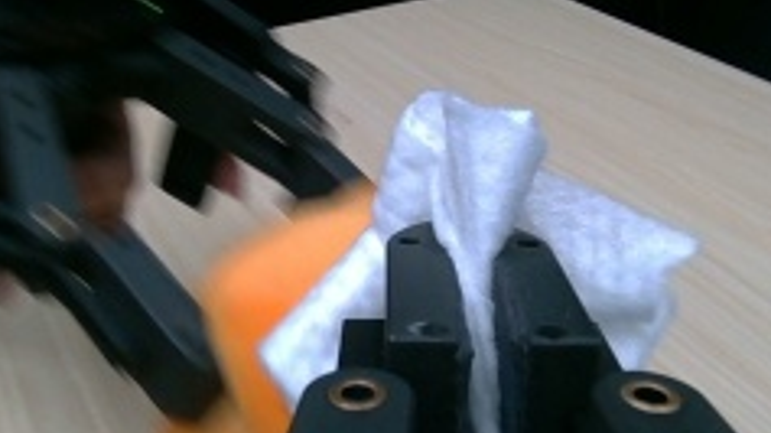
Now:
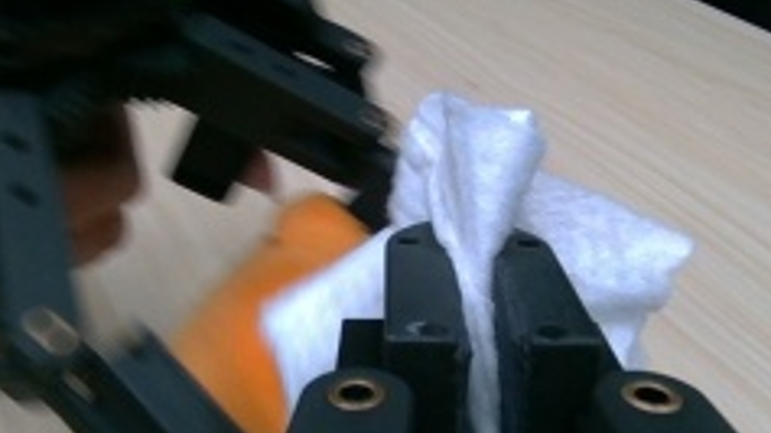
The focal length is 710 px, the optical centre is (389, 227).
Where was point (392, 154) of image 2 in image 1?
moved
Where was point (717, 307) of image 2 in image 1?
[693, 339]
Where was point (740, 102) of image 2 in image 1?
[721, 144]
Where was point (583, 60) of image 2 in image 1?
[573, 108]
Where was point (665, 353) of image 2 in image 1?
hidden
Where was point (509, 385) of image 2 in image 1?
on the gripper
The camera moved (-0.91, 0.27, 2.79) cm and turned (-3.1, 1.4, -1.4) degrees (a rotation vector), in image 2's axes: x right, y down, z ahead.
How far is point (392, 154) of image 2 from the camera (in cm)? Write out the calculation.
In image 1: it moved, so can't triangulate
Depth by eye ≈ 15.9 cm
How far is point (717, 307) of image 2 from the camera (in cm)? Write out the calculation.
In image 1: (693, 339)
Lens distortion: small
With the camera's turn undone = (693, 339) rotated by (3.1, -1.4, 1.4) degrees = (668, 306)
Disparity in x = 668 - 717 = -49 px
Pixels from centre = 668 - 389 = 279 px
Depth = (focal length * move right - pixels from centre * move ahead) / disparity = (710 * (-0.91) - 279 * 2.79) / (-49) = (-646.1 - 778.41) / (-49) = -1424.51 / (-49) = 29.1 cm
